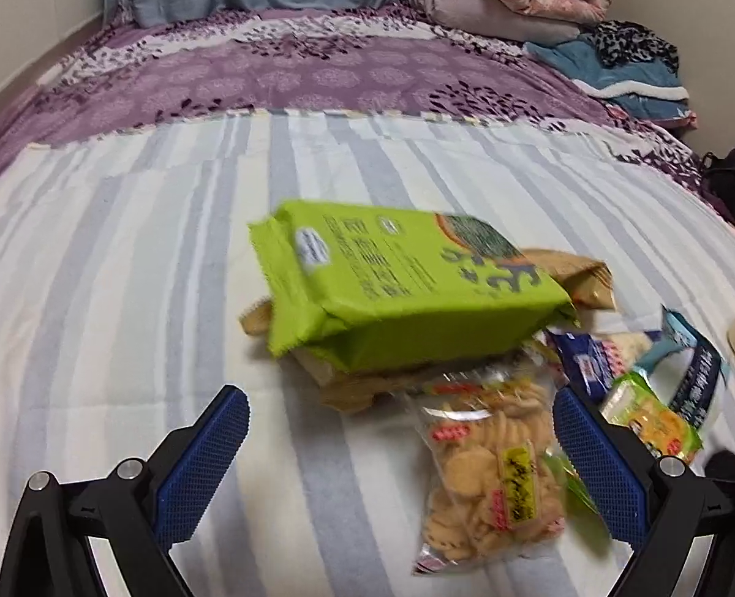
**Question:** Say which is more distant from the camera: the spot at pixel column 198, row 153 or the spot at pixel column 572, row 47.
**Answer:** The spot at pixel column 572, row 47.

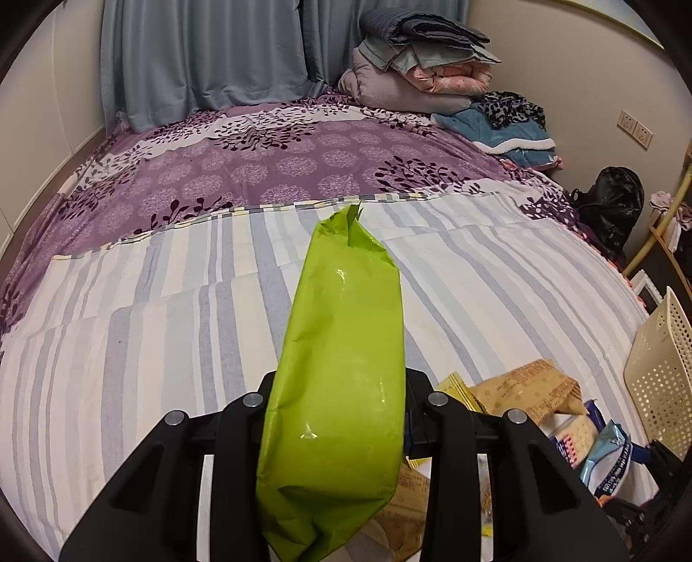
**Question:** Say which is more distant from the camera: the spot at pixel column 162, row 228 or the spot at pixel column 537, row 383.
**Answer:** The spot at pixel column 162, row 228.

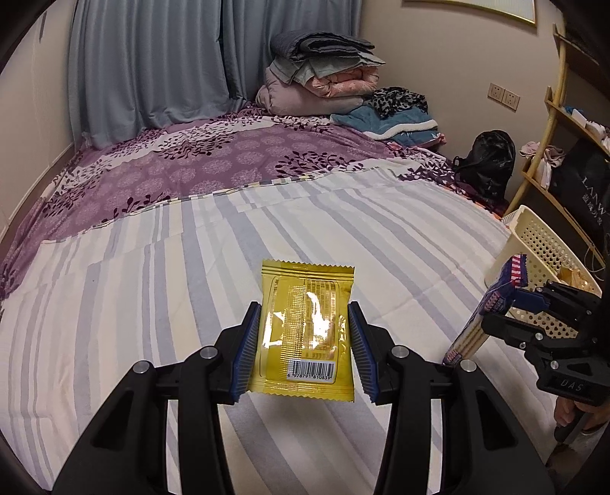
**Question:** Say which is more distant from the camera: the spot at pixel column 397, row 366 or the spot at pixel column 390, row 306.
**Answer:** The spot at pixel column 390, row 306.

